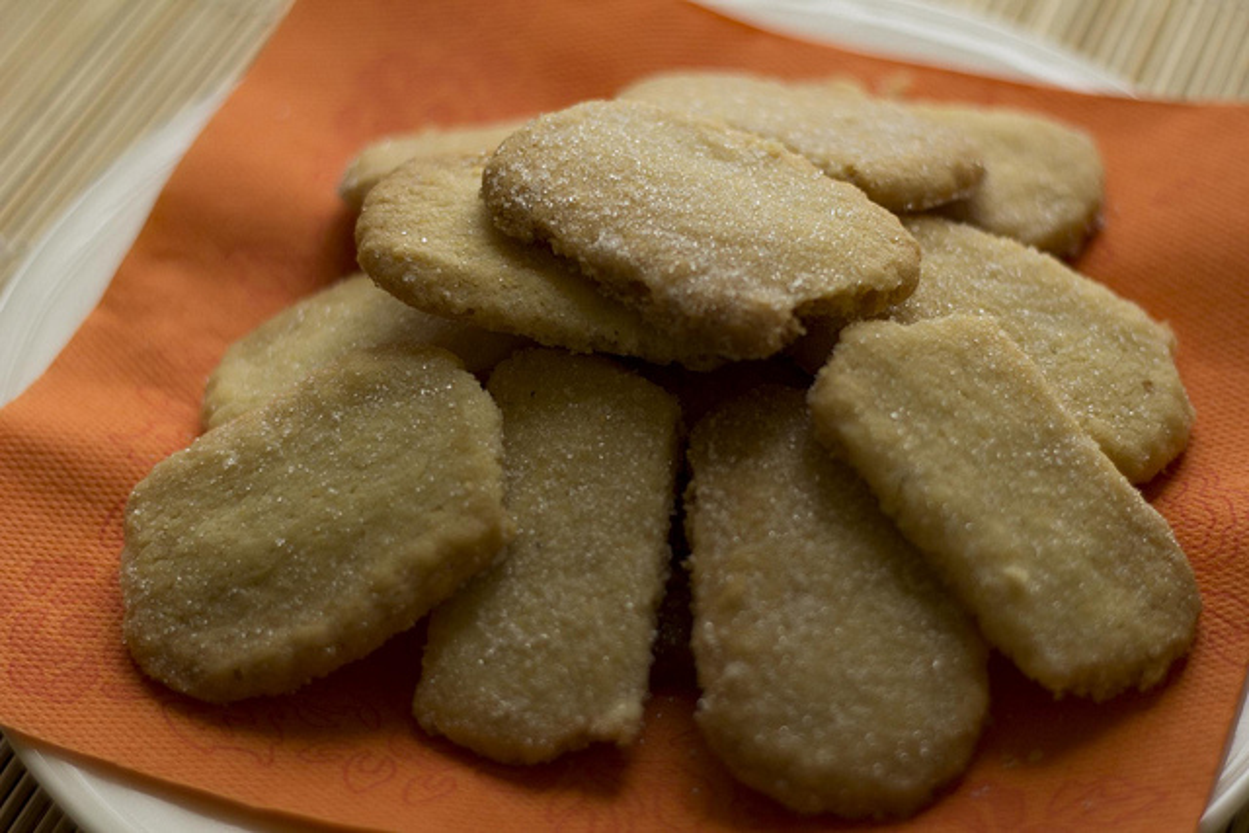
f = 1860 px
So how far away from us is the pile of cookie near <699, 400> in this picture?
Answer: 28.6 centimetres.
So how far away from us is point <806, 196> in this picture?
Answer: 28.1 centimetres.
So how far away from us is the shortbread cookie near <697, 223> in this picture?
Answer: 27.0 centimetres.
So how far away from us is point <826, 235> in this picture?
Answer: 27.2 centimetres.
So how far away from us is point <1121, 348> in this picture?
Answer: 29.1 centimetres.
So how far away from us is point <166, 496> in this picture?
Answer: 27.3 centimetres.
